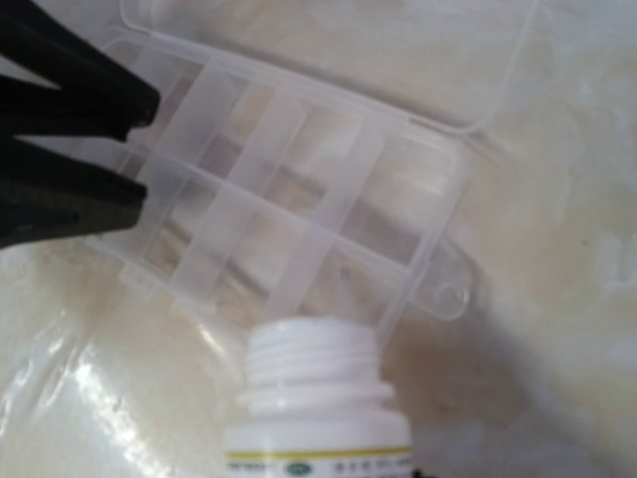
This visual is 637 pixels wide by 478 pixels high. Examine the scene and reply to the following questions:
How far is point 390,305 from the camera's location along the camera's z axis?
0.125 metres

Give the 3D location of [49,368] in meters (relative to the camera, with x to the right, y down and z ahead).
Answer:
(-0.082, 0.040, 0.145)

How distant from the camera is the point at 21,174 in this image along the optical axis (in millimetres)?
93

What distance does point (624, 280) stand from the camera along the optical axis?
11.2 centimetres

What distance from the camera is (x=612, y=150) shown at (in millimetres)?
120

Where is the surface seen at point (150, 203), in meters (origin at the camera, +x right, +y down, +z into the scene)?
(-0.050, -0.011, 0.151)

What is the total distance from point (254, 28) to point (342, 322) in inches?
4.58

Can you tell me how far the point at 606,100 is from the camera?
12.4 cm

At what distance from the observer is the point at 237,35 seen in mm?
162

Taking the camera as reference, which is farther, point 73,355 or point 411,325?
point 73,355

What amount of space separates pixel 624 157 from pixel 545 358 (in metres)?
0.056

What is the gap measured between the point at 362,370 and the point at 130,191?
0.067 metres

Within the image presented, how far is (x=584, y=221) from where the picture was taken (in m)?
0.118

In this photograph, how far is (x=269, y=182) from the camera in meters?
0.143

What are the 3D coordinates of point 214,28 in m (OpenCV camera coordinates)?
(-0.034, -0.073, 0.166)

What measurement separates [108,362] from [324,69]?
0.356ft

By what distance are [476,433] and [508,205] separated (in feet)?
0.186

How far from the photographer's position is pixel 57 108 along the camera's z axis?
12.8cm

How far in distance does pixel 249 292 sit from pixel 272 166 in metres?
0.036

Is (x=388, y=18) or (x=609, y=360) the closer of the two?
(x=609, y=360)

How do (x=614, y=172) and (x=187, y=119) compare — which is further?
(x=187, y=119)
